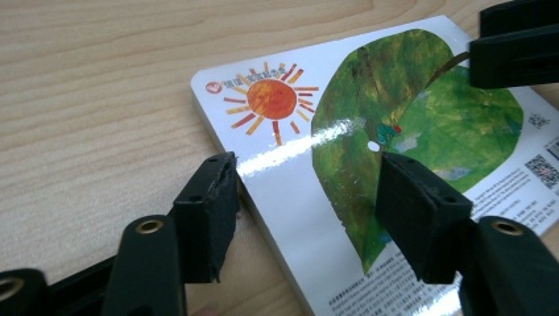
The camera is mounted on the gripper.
**Question:** How far is it from the book at x=422, y=104 over to the surface at x=435, y=270?
**Answer:** 90 millimetres

**Question:** I'd like the distance from the camera to the book at x=422, y=104.
**Answer:** 136 millimetres

**Question:** Measure how far the surface at x=96, y=117 and the surface at x=164, y=156 are from each other.
**Answer:** 33 millimetres

**Question:** What's the camera's distance to the surface at x=181, y=219?
**Answer:** 66 millimetres

**Question:** Could you estimate how far the surface at x=67, y=69 is from the camera?
**Answer:** 125 millimetres

